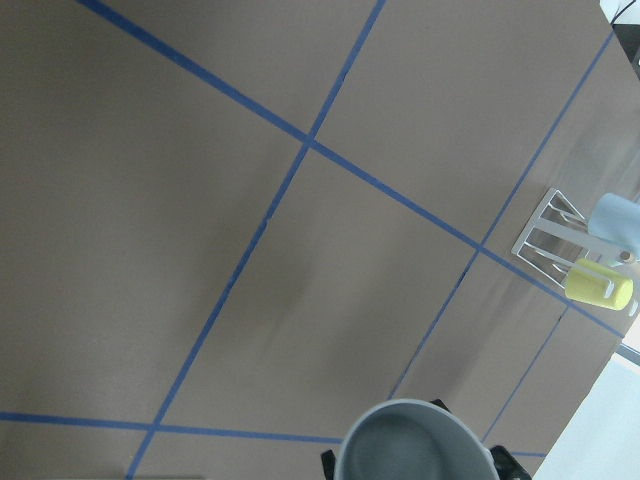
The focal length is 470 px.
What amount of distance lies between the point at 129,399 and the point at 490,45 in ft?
2.083

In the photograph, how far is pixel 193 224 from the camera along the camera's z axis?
19.66 inches

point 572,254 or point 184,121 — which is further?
point 572,254

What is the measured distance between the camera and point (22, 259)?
1.398 feet

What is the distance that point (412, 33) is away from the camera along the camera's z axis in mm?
547

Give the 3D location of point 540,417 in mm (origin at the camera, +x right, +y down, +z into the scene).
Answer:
(563, 447, 1187)

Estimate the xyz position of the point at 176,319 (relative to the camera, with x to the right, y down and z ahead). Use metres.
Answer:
(-0.165, 0.088, 0.533)

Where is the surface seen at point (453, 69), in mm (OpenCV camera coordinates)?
(171, -223, 599)

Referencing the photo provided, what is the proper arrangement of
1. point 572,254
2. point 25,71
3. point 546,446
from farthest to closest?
point 546,446 > point 572,254 > point 25,71

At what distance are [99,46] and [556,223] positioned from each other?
716mm

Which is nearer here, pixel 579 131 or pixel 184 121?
pixel 184 121

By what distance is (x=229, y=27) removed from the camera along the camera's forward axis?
440 millimetres

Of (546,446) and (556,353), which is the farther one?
(546,446)

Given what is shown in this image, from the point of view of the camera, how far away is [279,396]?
0.668 metres

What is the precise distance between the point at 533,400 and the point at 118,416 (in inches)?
37.98

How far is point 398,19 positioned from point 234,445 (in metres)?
0.596

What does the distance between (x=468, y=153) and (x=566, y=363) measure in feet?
2.433

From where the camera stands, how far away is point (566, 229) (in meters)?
0.769

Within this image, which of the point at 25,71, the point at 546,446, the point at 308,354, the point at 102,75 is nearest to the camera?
the point at 25,71

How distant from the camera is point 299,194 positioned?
553 mm

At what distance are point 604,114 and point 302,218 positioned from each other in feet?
1.986

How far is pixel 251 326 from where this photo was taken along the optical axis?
59.2 centimetres

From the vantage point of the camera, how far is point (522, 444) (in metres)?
1.194
